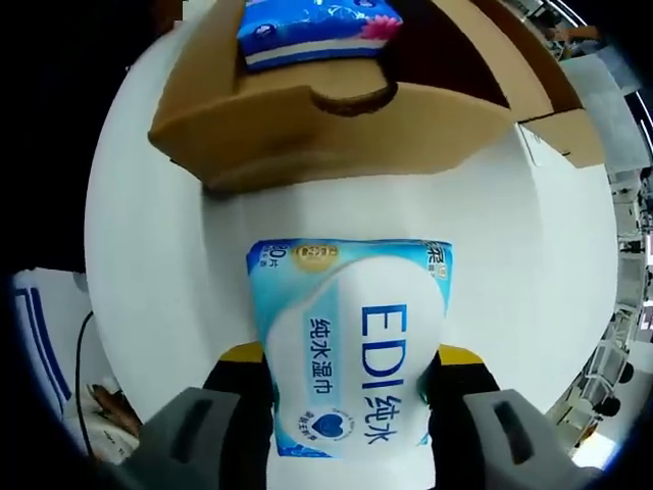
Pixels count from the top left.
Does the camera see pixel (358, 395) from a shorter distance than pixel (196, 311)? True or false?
true
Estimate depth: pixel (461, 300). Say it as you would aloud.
fifteen centimetres
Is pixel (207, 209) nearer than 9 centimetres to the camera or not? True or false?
false
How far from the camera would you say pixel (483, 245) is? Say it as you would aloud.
fifteen centimetres
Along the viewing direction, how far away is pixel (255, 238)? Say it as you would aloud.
fourteen centimetres
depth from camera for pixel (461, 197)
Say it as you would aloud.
fifteen centimetres
